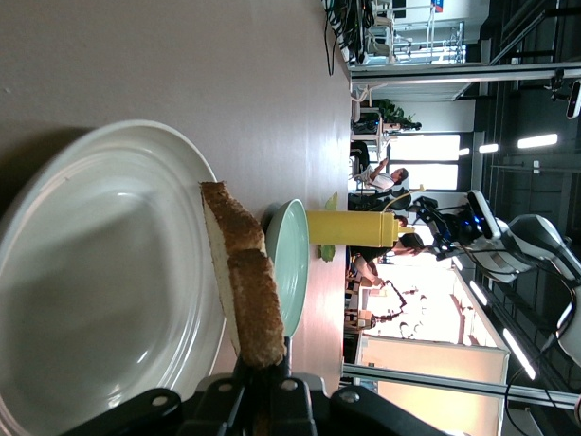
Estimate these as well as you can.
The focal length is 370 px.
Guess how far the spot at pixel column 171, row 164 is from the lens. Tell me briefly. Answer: The range from the camera to the spot at pixel column 171, row 164 is 24.0 cm.
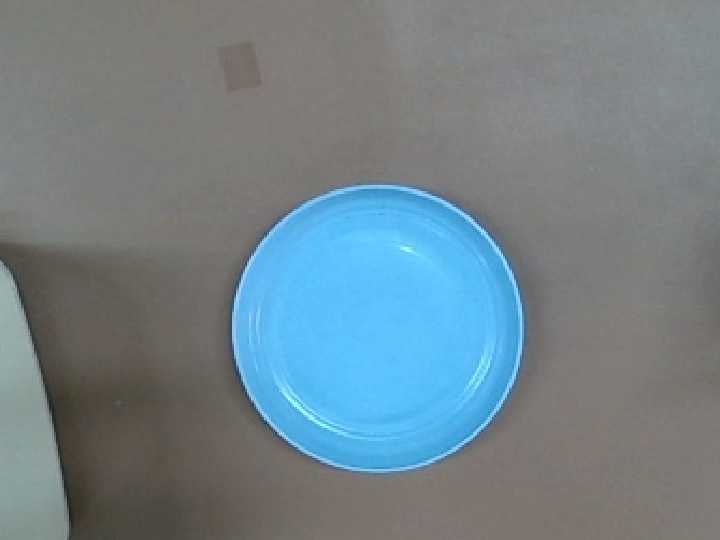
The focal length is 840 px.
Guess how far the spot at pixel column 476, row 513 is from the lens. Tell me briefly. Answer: The range from the camera to the spot at pixel column 476, row 513 is 60.2 cm.
